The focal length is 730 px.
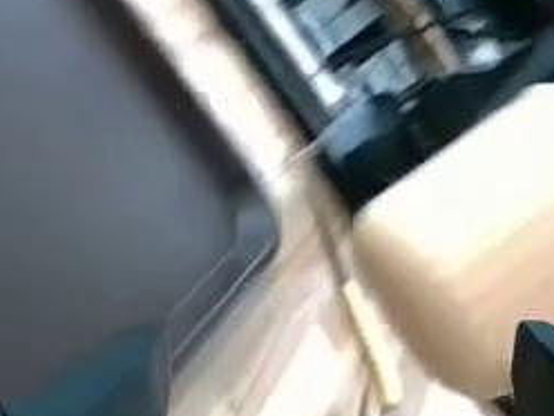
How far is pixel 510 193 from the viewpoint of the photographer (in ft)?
0.74

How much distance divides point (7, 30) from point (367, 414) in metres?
0.36

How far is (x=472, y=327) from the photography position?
0.22m

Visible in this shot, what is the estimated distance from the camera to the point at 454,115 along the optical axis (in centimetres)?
66.6

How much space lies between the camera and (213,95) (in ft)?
2.06

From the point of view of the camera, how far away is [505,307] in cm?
21.8

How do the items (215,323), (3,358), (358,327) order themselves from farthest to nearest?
(358,327)
(215,323)
(3,358)

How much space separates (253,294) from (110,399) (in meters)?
0.43

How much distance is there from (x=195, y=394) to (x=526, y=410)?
32.7 cm

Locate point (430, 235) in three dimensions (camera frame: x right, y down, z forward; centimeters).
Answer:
(4.8, 0.9, 22.4)

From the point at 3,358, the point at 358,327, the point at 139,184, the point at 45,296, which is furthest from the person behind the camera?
the point at 358,327

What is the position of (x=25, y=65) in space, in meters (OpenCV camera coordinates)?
(-0.153, -0.086, 0.445)

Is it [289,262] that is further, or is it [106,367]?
[289,262]

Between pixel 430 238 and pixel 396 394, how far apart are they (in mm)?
385

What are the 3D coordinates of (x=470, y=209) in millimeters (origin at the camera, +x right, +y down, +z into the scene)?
(60, 0, 226)

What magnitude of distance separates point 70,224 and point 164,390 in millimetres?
310

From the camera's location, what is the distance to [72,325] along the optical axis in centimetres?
36.2

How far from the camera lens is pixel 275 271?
54.9 cm

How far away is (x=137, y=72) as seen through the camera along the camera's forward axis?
54.3 cm

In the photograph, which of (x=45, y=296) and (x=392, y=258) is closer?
(x=392, y=258)

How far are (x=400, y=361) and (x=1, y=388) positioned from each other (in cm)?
40.1

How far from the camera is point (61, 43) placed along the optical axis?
48.8cm

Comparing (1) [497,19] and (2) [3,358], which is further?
(1) [497,19]
